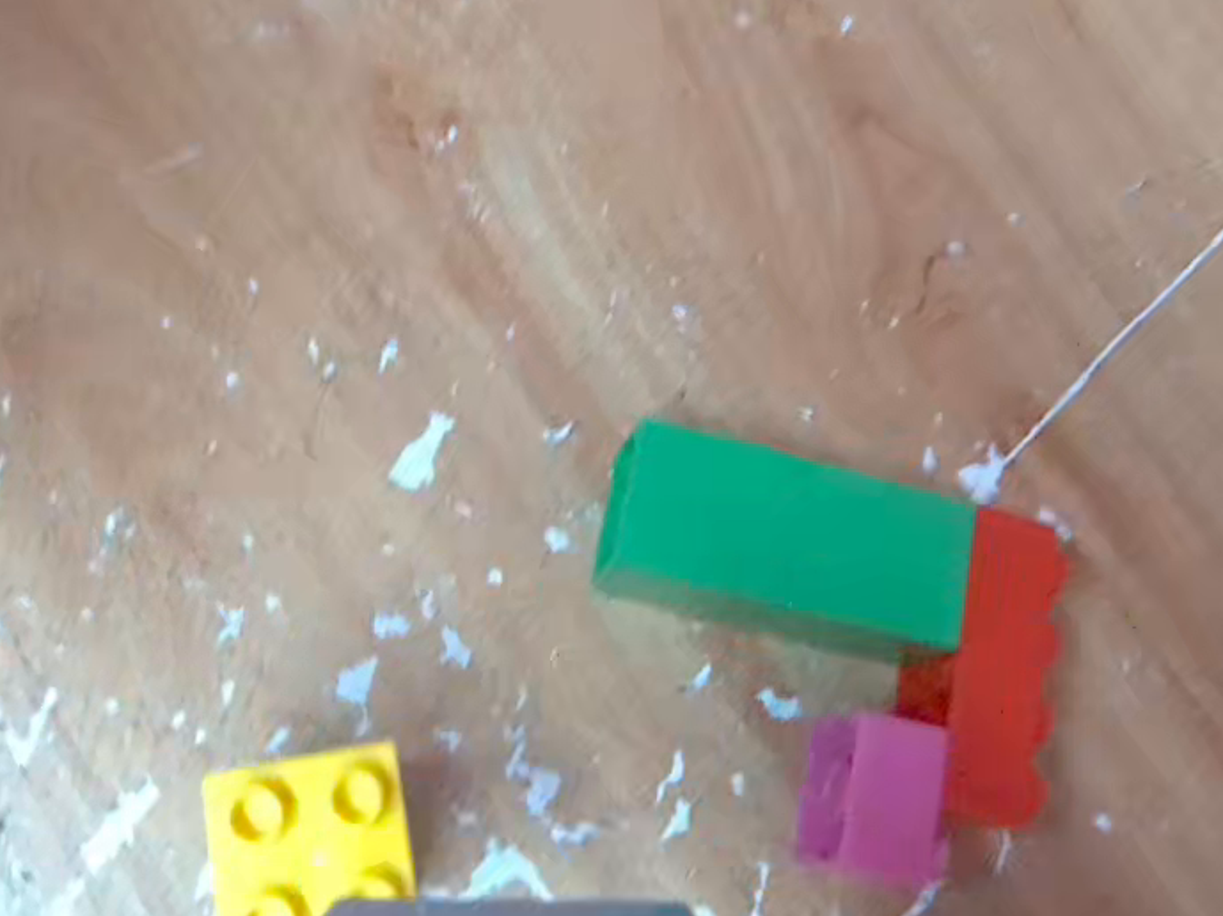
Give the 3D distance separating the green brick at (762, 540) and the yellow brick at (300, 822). about 4.4in
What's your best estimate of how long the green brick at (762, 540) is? about 3.2in
